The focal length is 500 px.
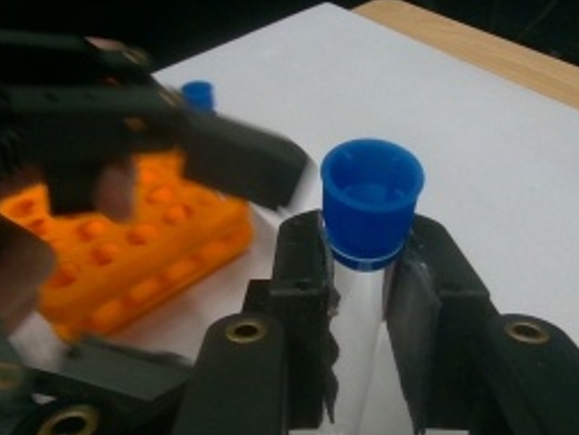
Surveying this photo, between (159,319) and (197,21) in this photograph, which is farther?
(197,21)

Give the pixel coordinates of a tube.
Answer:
(362, 333)

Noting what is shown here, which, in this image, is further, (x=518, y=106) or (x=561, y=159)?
(x=518, y=106)

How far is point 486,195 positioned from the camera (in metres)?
0.338

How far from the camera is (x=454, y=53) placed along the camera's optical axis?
1.681 ft

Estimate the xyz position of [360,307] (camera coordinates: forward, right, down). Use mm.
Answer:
(86, 12, 16)

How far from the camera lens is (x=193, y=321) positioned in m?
0.290

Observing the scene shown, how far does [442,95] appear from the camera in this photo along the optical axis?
43.1cm

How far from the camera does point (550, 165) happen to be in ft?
1.158

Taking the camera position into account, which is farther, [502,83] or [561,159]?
[502,83]

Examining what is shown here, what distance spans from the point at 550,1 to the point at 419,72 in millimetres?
1170

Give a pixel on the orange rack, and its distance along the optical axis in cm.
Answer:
(156, 255), 26.8 cm

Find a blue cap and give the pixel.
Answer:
[369, 198]

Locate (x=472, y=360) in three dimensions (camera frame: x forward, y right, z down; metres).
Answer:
(0.073, 0.028, 0.022)

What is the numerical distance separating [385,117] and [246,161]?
0.281m

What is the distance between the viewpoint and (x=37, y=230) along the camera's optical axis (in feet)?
0.933

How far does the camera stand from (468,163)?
364 mm

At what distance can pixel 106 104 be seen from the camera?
0.148 meters

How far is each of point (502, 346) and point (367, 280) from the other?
0.024 m
